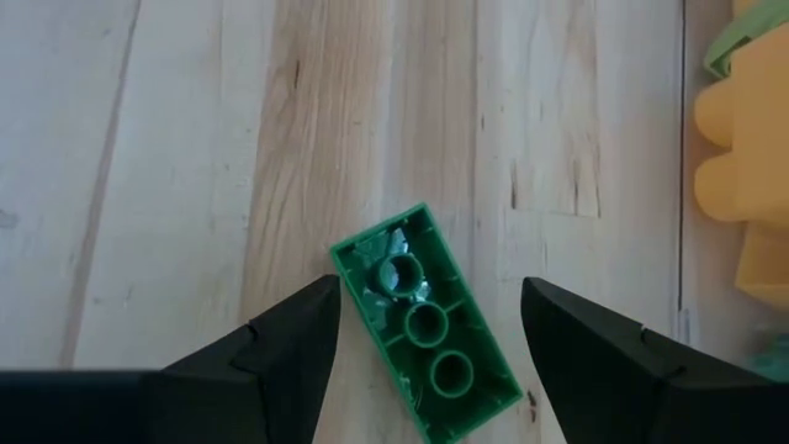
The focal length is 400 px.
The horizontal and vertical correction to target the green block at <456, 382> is 1 cm to the right and 3 cm down.
